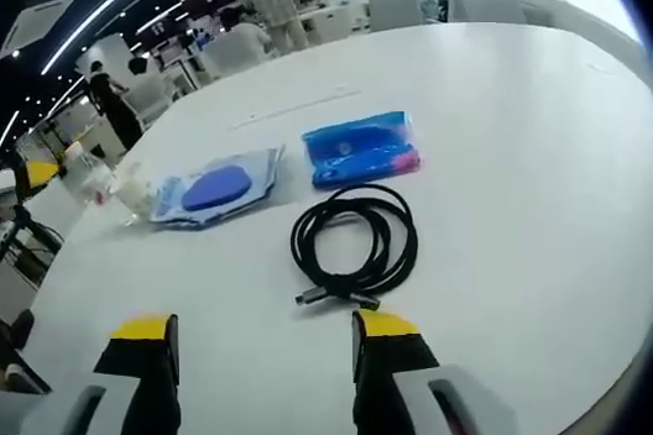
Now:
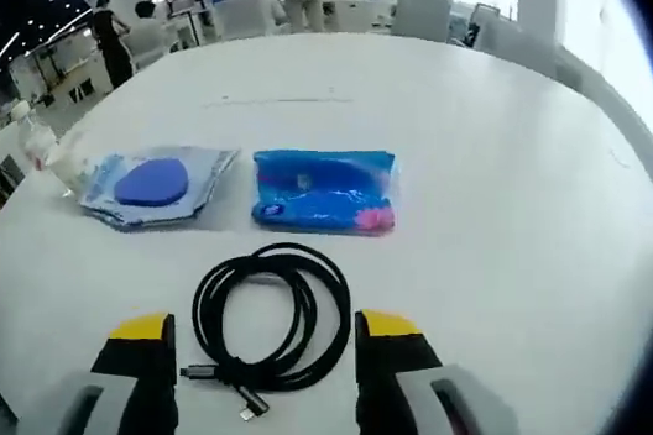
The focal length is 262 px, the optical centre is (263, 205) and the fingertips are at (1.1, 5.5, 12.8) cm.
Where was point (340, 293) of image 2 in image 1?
[401, 212]
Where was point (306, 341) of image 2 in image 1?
[388, 243]
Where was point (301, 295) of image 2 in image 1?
[374, 218]
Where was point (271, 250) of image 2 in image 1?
[343, 192]
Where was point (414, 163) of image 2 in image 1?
[426, 119]
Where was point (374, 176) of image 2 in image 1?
[394, 130]
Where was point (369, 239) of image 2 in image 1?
[404, 175]
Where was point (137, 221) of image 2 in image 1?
[215, 216]
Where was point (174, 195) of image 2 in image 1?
[242, 188]
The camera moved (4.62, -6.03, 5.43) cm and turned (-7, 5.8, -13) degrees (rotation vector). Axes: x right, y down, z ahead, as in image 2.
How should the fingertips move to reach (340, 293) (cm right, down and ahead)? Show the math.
In image 1: (401, 212)
Lens distortion: significant, but it mostly cancels in the depth
Corrected for the turn = (401, 212) rotated by (7, -5.8, 13) degrees = (367, 207)
Parallax in y = 207 - 293 = -86 px
Pixels from centre = 207 - 205 = 2 px
Depth = (focal length * move down - pixels from centre * move ahead) / parallax = (262 * (-6.03) - 2 * 5.43) / (-86) = (-1579.86 - 10.86) / (-86) = -1590.72 / (-86) = 18.5 cm
Right of the camera: about 5.9 cm
Down from the camera: about 6.7 cm
From the fingertips = (right, down, depth) - fingertips = (5.9, 6.7, 18.5) - (1.1, 5.5, 12.8) = (4.8, 1.2, 5.7) cm
Between the fingers? no
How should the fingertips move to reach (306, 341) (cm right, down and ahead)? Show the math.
In image 1: (388, 243)
Lens distortion: significant, but it mostly cancels in the depth
Corrected for the turn = (388, 243) rotated by (7, -5.8, 13) degrees = (348, 233)
Parallax in y = 233 - 341 = -108 px
Pixels from centre = 233 - 205 = 28 px
Depth = (focal length * move down - pixels from centre * move ahead) / parallax = (262 * (-6.03) - 28 * 5.43) / (-108) = (-1579.86 - 152.04) / (-108) = -1731.9 / (-108) = 16.0 cm
Right of the camera: about 2.9 cm
Down from the camera: about 9.3 cm
From the fingertips = (right, down, depth) - fingertips = (2.9, 9.3, 16.0) - (1.1, 5.5, 12.8) = (1.8, 3.8, 3.2) cm
Between the fingers? no
